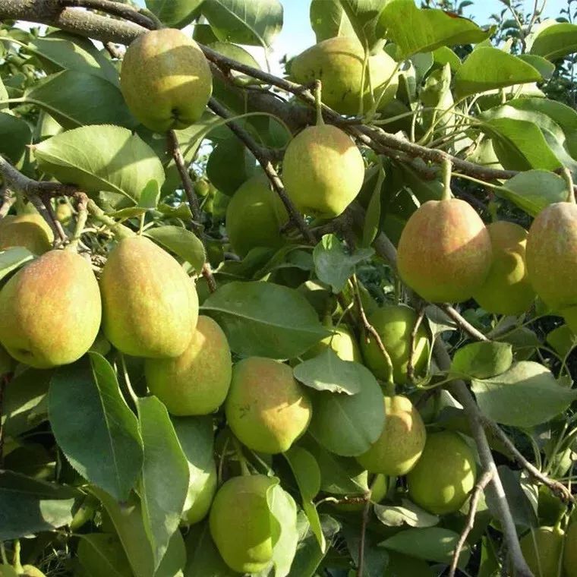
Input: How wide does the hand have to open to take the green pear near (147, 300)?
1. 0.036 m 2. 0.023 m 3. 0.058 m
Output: 3
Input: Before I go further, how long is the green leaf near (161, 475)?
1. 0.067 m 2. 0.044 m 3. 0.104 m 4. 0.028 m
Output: 3
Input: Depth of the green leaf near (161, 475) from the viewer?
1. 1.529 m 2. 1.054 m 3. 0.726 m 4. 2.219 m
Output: 3
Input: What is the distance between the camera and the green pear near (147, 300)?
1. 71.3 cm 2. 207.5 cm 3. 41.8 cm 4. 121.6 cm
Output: 1
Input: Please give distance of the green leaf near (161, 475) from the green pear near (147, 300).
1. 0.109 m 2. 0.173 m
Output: 1
